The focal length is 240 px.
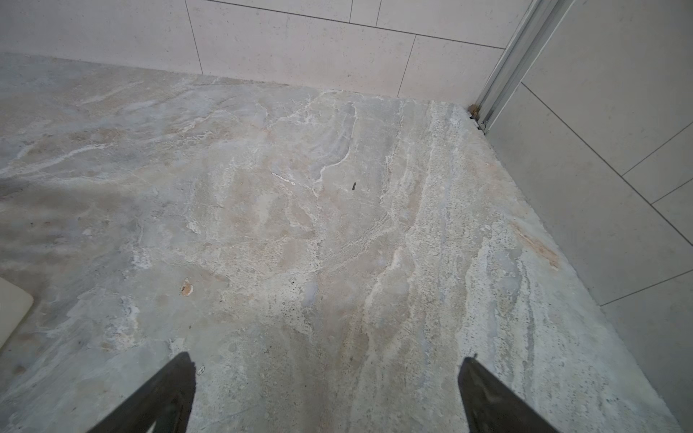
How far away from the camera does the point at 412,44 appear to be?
35.2 cm

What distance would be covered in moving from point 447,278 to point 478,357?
0.187ft

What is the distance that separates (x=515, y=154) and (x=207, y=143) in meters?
0.423

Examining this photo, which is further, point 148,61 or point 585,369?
point 148,61

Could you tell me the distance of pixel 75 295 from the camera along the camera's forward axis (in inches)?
6.54

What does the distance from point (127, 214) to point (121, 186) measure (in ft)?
0.124

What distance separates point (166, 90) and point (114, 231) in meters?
0.226

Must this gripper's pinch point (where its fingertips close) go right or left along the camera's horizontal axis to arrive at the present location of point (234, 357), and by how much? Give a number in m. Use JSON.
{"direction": "left", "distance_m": 0.068}

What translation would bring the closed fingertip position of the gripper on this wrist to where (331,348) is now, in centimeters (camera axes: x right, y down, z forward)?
(-0.6, 2.9, 7.1)

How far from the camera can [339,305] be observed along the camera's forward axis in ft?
0.601

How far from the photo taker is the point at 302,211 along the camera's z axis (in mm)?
232

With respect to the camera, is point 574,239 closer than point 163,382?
No

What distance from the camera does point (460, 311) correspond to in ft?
0.629

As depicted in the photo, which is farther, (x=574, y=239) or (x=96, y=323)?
(x=574, y=239)

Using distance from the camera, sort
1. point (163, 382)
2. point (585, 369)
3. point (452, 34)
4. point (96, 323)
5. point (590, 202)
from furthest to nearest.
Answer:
point (452, 34) → point (590, 202) → point (585, 369) → point (96, 323) → point (163, 382)

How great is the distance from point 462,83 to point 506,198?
0.216 m

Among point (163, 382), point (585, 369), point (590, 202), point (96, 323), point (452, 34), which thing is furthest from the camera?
point (452, 34)

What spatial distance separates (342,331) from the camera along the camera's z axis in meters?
0.173

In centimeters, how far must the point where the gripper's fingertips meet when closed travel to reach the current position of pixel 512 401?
5.7

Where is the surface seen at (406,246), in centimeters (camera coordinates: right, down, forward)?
(6.2, 2.0, 22.2)

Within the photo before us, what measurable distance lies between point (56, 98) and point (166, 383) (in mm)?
408

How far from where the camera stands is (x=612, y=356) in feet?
0.610

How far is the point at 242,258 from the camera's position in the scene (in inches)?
7.75

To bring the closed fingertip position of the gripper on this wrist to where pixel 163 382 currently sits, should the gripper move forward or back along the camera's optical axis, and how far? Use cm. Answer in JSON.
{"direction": "back", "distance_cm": 2.6}

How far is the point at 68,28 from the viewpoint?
1.048ft

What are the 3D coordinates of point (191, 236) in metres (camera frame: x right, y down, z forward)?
(-0.124, 0.010, 0.203)

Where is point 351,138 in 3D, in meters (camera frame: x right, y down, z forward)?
(0.015, -0.102, 0.314)
